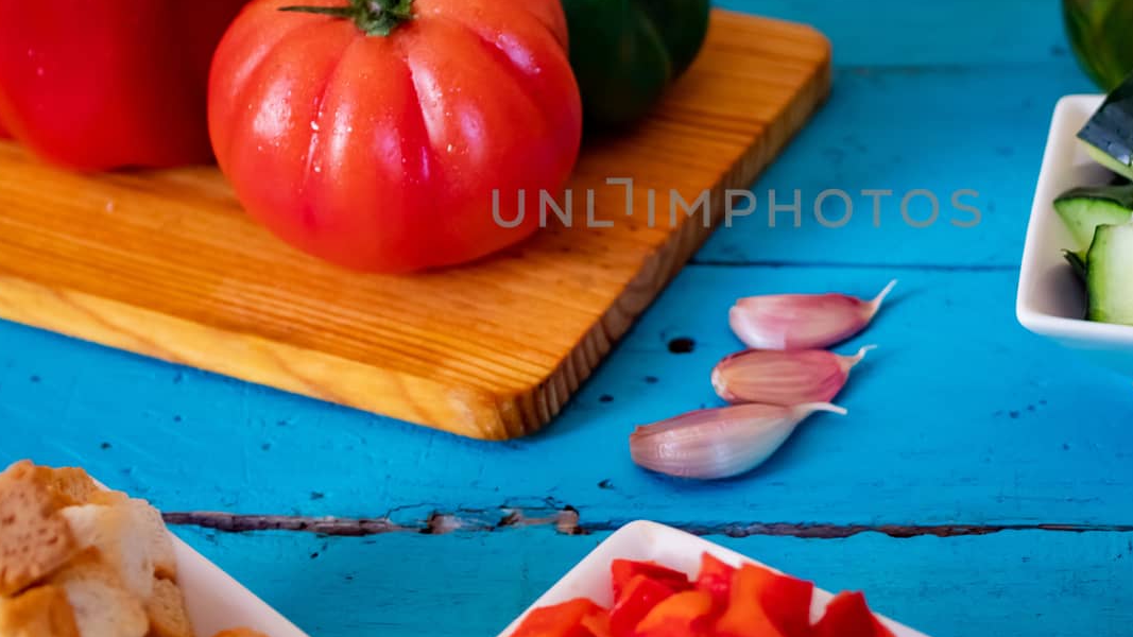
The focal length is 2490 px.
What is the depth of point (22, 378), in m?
0.510
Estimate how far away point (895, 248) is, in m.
0.544
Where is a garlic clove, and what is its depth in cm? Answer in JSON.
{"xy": [718, 438], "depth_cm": 47.4}
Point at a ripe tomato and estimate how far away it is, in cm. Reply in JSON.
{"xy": [395, 101], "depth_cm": 49.8}
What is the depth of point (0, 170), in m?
0.569
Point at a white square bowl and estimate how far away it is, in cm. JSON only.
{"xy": [1051, 237], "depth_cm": 48.4}
